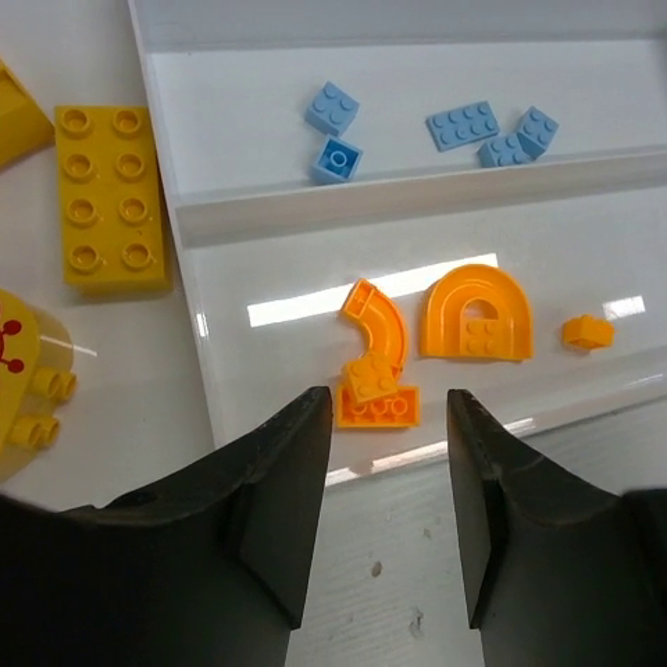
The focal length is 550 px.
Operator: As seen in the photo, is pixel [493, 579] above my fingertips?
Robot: No.
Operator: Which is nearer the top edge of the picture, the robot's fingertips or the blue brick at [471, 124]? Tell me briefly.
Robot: The blue brick at [471, 124] is nearer the top of the picture than the robot's fingertips.
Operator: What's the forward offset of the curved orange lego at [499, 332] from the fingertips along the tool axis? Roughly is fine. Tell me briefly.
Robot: Around 7 cm to go.
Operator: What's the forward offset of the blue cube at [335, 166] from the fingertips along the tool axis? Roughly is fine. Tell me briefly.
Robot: Around 11 cm to go.
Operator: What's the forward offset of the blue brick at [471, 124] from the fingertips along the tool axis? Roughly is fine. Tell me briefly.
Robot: Around 15 cm to go.
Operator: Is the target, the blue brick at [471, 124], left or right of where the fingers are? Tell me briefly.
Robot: Looks like right.
